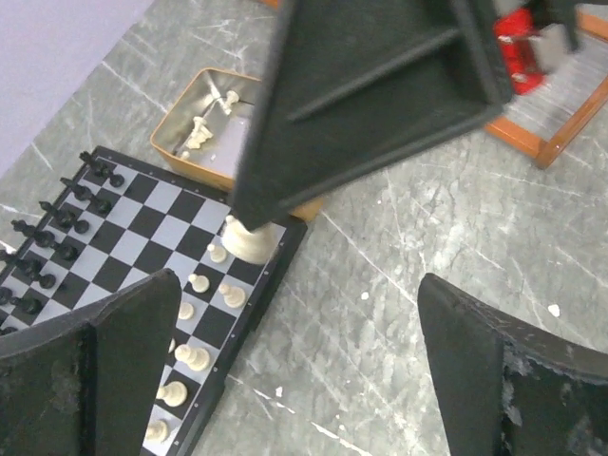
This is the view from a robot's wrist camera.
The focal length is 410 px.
Please tell me the depth of the surface at (455, 340) as seen from the camera.
Approx. 10.8 centimetres.
Please tell me the depth of the surface at (114, 139) as seen from the camera.
Approx. 51.9 centimetres.
Please tell me the depth of the surface at (377, 88) as seen from the camera.
Approx. 10.9 centimetres.
Please tell me the depth of the surface at (393, 93) as seen from the camera.
Approx. 10.9 centimetres.
Please tell me the depth of the surface at (578, 37) as seen from the camera.
Approx. 9.1 centimetres.
Please tell me the depth of the surface at (373, 86) as seen from the camera.
Approx. 10.8 centimetres.
